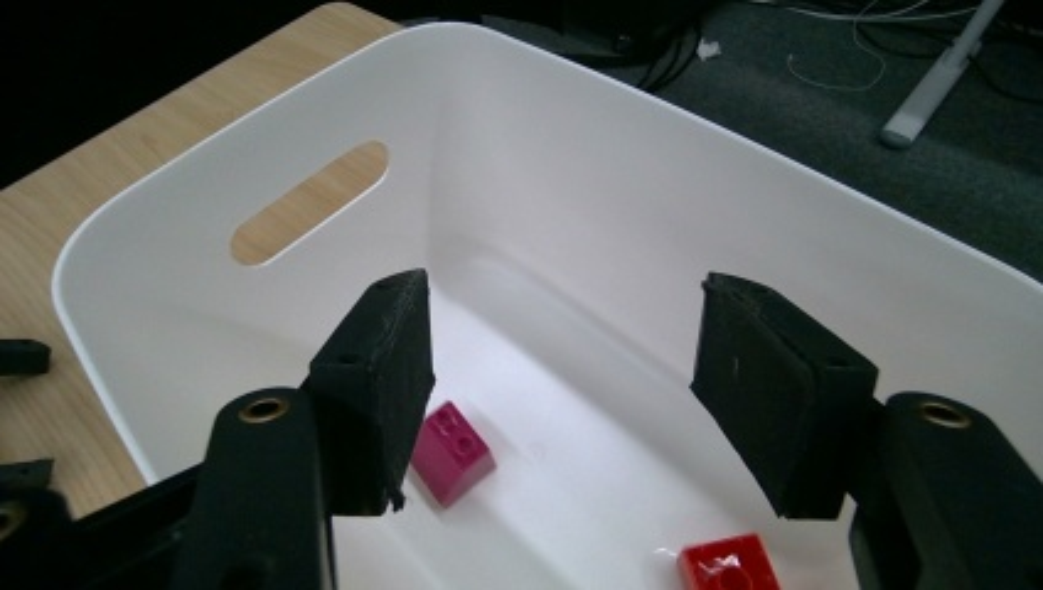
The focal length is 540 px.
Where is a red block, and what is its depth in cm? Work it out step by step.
Pixel: (729, 566)
Opposite edges: (677, 561), (768, 561)
Span in pixels = 768 − 677 = 91 px
Actual span ≈ 3.5 cm
Depth = focal length × actual span / span in pixels = 540 × 3.5 / 91 = 20.8 cm
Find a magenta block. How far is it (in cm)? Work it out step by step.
Pixel: (453, 451)
Opposite edges: (418, 476), (476, 430)
Span in pixels = √((476 − 418)² + (476 − 430)²) = 74 px
Actual span ≈ 3.5 cm
Depth = focal length × actual span / span in pixels = 540 × 3.5 / 74 = 25.5 cm
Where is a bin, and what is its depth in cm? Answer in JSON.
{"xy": [589, 158], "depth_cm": 22.4}
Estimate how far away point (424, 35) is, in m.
0.22
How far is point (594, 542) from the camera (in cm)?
24.0
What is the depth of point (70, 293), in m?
0.16
